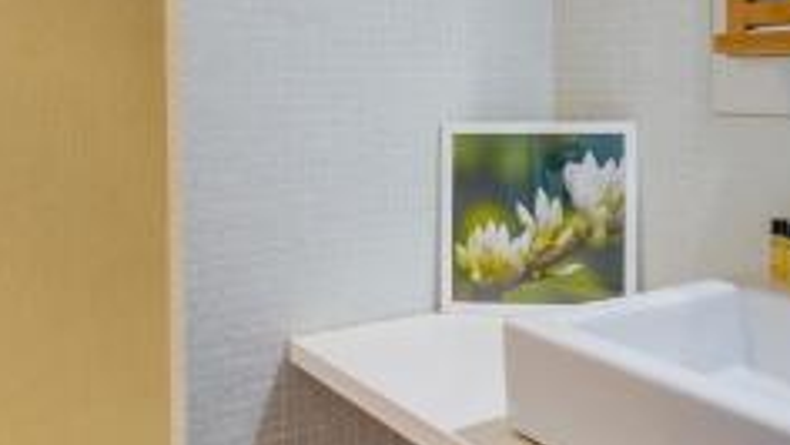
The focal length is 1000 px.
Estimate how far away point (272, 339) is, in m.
1.325
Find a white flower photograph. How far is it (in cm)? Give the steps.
Pixel: (537, 215)
Edge pixels: (443, 239), (630, 189)
Size in pixels = √((630 - 443)² + (239 - 189)²) = 194 px
True size ≈ 28.7 cm
Depth = focal length · true size / size in pixels = 1000 · 28.7 / 194 = 147.9 cm
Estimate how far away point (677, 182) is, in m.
1.434
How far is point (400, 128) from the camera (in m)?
1.445
